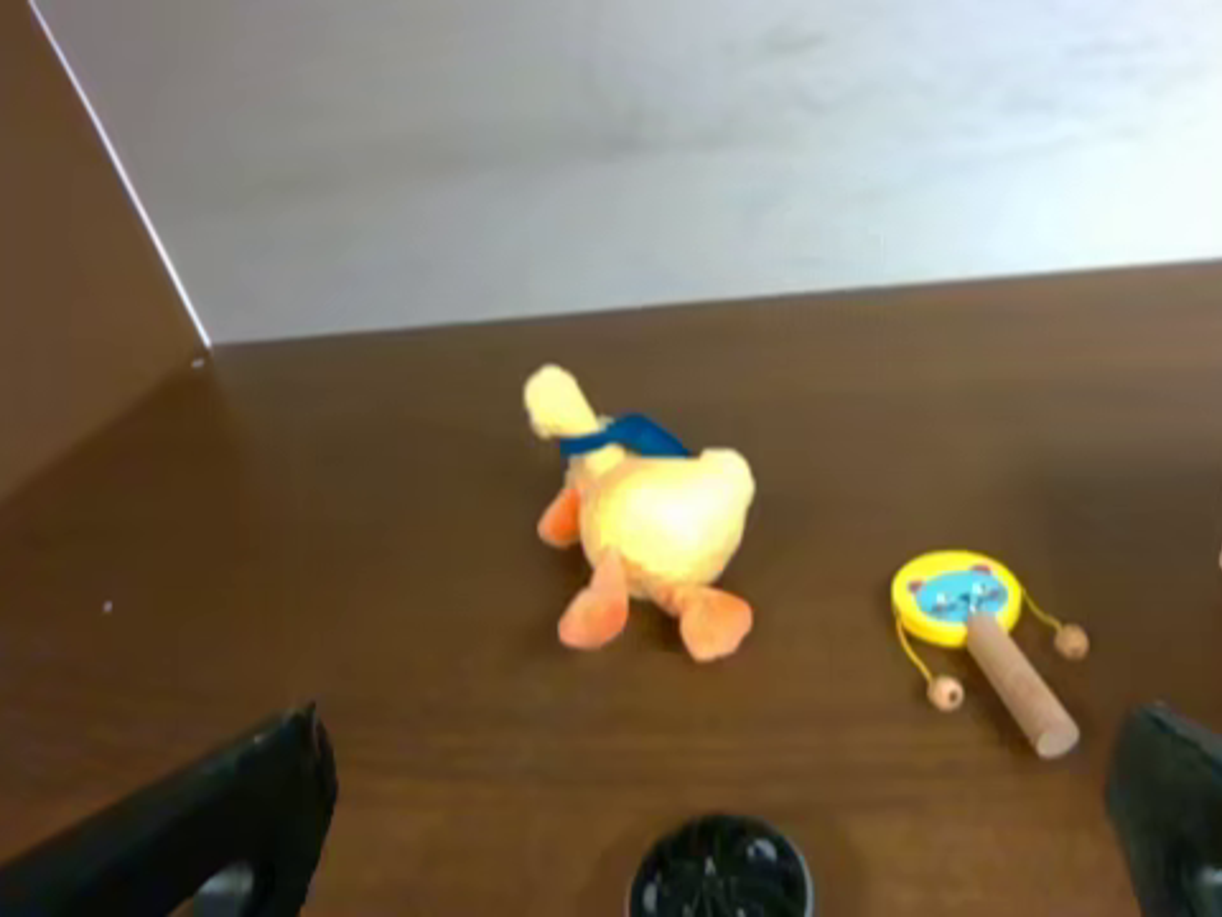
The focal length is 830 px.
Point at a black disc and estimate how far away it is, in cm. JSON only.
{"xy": [726, 869], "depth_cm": 23.4}
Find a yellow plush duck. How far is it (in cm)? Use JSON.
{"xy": [653, 505], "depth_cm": 33.5}
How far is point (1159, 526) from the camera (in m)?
0.359
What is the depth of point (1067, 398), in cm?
45.5
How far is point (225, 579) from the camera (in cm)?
42.4
